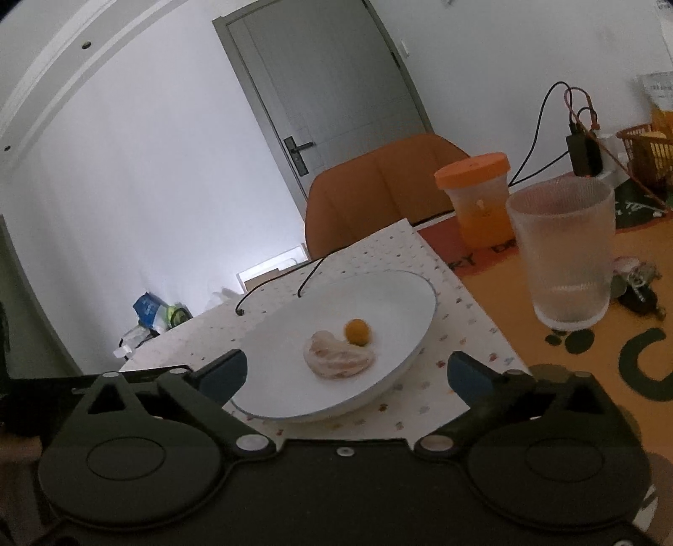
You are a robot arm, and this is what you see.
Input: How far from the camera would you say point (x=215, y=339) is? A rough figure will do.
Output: ~18 inches
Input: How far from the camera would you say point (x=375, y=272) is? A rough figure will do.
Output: ~13 inches
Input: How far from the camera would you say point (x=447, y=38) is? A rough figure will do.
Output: ~35 inches
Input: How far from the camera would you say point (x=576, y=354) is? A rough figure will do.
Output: ~7 inches
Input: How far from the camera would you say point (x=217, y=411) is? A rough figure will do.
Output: ~3 inches
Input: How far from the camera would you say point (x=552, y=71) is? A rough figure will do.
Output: ~20 inches
